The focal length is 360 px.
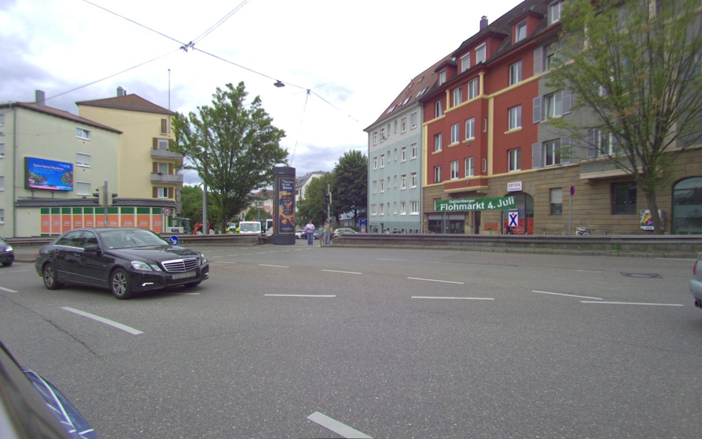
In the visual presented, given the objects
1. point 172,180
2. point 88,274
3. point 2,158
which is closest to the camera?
point 88,274

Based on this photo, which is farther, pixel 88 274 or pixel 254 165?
pixel 254 165

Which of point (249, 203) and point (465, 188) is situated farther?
point (465, 188)

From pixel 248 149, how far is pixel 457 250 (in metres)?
14.6

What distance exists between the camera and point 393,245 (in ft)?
61.1

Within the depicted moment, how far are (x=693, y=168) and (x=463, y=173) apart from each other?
52.6ft

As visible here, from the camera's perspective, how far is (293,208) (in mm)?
23231

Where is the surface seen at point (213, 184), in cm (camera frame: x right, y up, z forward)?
(-868, 217, 2401)

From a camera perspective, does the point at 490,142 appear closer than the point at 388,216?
Yes

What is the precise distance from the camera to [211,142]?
962 inches

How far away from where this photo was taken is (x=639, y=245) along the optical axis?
534 inches

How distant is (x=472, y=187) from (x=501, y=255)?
707 inches

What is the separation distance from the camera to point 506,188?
1138 inches

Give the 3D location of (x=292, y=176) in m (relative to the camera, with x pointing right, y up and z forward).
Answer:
(-3.35, 2.58, 23.11)

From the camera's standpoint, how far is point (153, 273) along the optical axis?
776cm

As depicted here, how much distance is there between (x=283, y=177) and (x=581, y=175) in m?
18.3

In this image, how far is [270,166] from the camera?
26712 mm

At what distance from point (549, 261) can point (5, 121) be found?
144 feet

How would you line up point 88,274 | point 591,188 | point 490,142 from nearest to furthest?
point 88,274, point 591,188, point 490,142

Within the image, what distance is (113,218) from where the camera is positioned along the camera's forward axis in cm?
2996

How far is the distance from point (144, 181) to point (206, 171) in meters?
24.5

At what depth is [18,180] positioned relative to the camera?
106ft

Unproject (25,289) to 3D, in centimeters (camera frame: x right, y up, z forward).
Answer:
(-769, -166, 878)
